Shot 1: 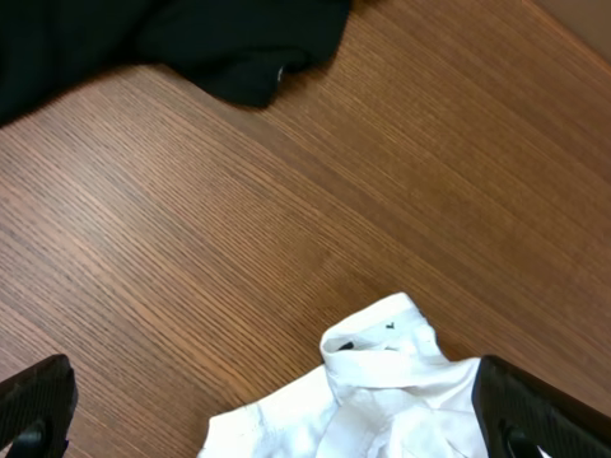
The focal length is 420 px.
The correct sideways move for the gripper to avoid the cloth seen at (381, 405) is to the left.
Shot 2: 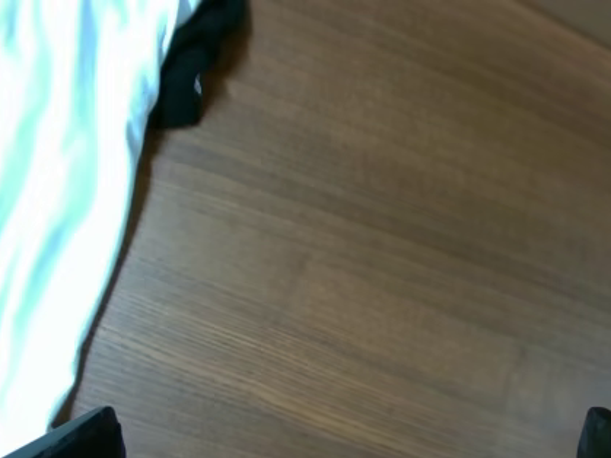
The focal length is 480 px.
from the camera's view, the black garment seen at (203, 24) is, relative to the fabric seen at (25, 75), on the right.
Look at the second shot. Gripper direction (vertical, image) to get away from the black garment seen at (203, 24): down.
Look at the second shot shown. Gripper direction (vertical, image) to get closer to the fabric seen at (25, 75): up.
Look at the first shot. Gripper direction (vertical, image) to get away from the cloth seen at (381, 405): up.
